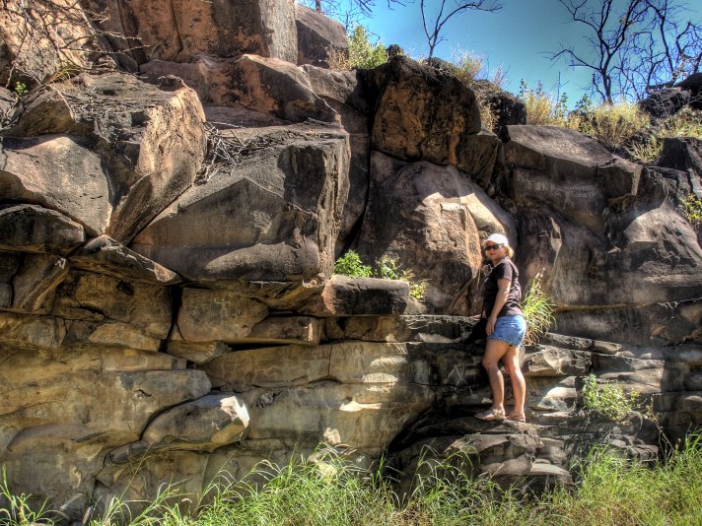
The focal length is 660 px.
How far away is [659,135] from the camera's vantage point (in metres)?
8.62

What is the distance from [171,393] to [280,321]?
972mm

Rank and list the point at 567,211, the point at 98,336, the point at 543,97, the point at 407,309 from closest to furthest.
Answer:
the point at 98,336 → the point at 407,309 → the point at 567,211 → the point at 543,97

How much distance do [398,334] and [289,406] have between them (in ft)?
3.63

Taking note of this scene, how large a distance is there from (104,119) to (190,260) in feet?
3.77

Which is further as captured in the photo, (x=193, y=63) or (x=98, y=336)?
(x=193, y=63)

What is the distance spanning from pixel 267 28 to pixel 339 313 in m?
3.03

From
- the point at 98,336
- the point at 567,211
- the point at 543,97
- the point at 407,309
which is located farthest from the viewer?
the point at 543,97

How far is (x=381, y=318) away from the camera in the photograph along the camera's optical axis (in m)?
5.47

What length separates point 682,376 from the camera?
644cm

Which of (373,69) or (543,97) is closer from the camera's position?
(373,69)

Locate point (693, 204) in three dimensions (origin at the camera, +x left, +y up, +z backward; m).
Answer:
(-3.88, 0.67, -7.52)

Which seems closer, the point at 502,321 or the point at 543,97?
the point at 502,321

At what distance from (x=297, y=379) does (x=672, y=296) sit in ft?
13.0

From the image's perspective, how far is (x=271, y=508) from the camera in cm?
467

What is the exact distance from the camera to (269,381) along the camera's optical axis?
17.3 ft

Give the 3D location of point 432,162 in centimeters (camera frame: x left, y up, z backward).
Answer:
(-83, 103, -674)

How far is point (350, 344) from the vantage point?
5.40 m

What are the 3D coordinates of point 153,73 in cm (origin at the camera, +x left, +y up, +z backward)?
(186, 178, -613)

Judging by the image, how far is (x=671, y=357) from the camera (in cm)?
648

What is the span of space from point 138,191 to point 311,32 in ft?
14.6

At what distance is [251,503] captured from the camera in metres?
4.69

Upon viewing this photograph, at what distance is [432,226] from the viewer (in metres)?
6.23
